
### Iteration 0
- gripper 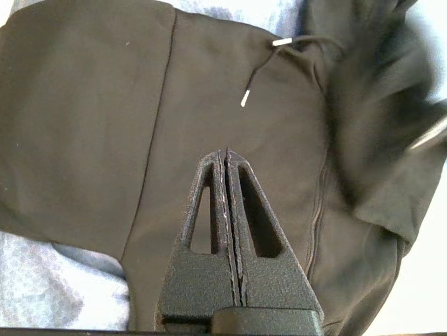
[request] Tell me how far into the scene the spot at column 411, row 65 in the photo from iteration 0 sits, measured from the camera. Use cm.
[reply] 40.7 cm.
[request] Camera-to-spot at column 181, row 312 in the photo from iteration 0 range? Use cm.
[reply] 6.7 cm.

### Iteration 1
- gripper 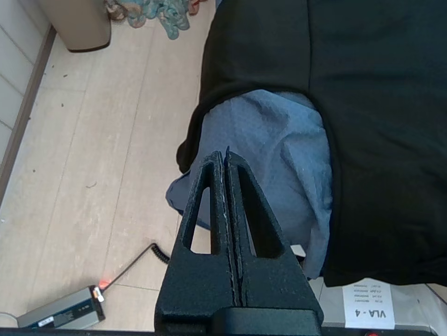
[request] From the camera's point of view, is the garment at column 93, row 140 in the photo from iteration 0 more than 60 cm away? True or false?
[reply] False.
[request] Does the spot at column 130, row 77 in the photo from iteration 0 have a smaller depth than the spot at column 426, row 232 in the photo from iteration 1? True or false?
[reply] True.
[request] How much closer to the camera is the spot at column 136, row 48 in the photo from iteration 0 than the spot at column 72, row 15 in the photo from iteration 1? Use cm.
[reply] 69.4 cm.
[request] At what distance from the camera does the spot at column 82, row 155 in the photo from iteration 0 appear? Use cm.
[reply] 24.3 cm.
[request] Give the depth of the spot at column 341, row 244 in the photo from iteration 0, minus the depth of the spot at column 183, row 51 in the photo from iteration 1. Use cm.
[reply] -64.2 cm.
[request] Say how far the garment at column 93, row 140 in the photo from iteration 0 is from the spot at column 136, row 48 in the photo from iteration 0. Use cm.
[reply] 8.5 cm.
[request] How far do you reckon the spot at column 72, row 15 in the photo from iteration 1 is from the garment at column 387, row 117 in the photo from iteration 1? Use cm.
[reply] 99.2 cm.
